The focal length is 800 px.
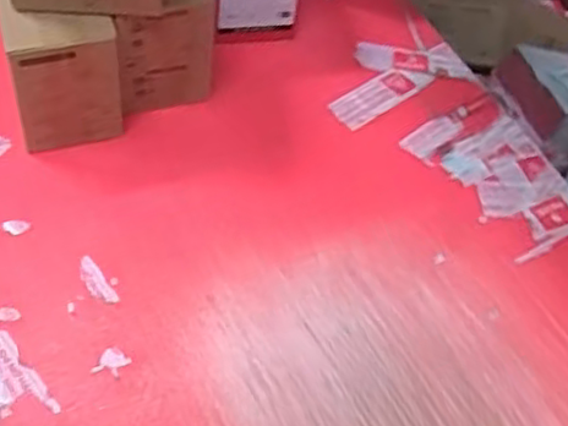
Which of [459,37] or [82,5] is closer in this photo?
[82,5]

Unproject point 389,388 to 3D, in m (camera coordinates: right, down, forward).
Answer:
(0.093, 0.156, 0.739)

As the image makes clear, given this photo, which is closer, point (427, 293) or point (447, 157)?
point (427, 293)

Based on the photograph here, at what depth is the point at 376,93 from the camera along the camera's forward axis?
972mm

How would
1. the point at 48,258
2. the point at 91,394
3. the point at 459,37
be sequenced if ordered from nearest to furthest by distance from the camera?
1. the point at 91,394
2. the point at 48,258
3. the point at 459,37

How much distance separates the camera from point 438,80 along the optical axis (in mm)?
1005

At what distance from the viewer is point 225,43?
97.9 cm

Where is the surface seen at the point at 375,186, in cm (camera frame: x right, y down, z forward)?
(9.8, -2.9, 88.0)

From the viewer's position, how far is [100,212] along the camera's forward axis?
31.85 inches

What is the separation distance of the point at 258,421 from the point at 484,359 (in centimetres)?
22.2

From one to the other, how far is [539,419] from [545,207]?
24.9cm

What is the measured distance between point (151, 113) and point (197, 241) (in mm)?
191

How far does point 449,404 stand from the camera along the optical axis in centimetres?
73.7

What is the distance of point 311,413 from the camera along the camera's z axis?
713mm

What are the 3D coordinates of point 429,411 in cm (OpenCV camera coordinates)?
(12.6, 17.4, 73.1)

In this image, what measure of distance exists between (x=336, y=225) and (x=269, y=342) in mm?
153

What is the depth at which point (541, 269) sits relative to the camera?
2.766ft

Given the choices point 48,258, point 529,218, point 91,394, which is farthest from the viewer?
point 529,218

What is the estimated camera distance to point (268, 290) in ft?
2.523

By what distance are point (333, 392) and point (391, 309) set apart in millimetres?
106

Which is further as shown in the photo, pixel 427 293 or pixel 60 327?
pixel 427 293

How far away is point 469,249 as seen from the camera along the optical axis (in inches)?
33.46

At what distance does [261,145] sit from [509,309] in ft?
0.998
